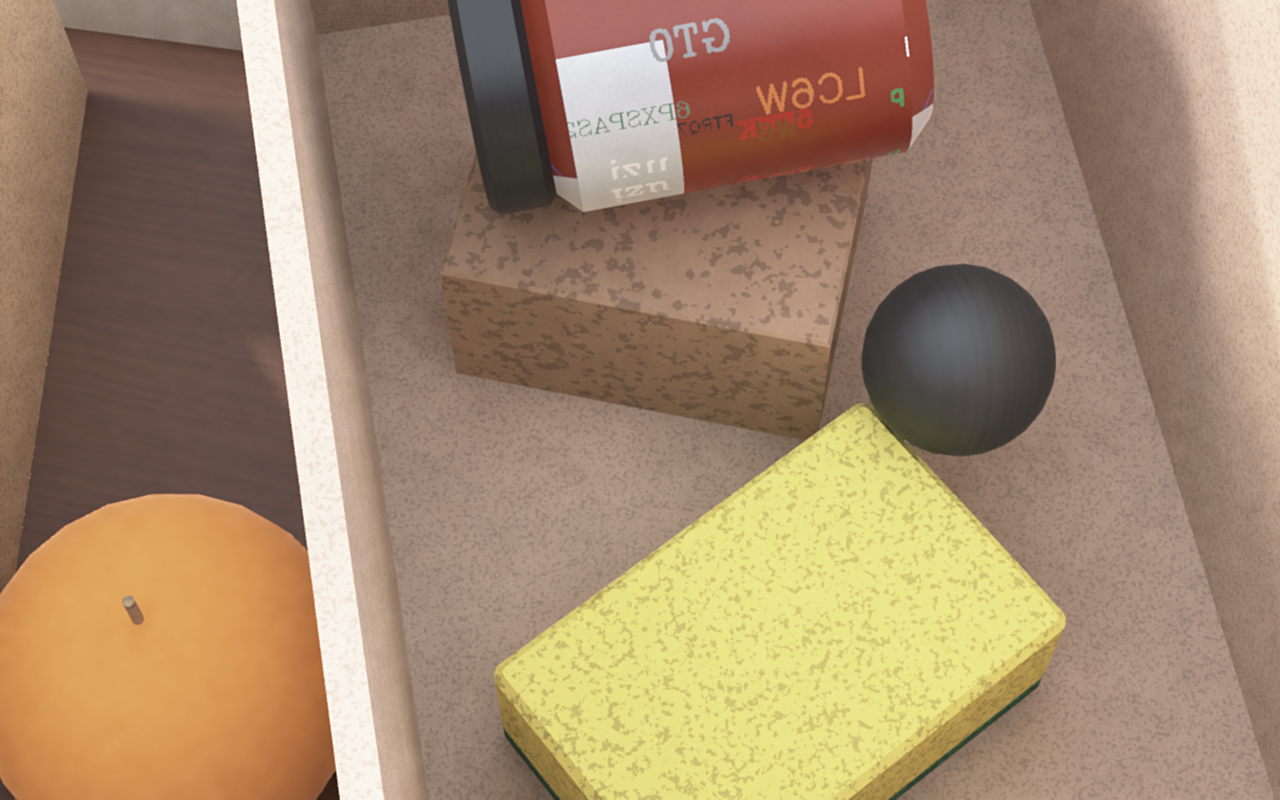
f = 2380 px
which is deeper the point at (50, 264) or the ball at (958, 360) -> I'd go with the point at (50, 264).
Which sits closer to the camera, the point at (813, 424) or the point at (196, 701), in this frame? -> That would be the point at (196, 701).
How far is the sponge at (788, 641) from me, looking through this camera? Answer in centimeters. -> That's 51.0 cm.
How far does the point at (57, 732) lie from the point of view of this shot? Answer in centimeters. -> Around 47.7 cm.
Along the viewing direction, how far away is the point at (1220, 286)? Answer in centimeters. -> Close to 51.5 cm.
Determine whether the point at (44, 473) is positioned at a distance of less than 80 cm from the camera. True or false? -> True.
